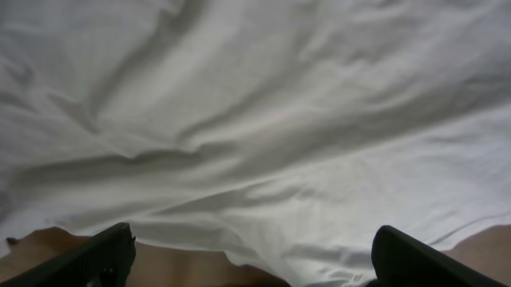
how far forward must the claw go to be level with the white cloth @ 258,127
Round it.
about 14 cm
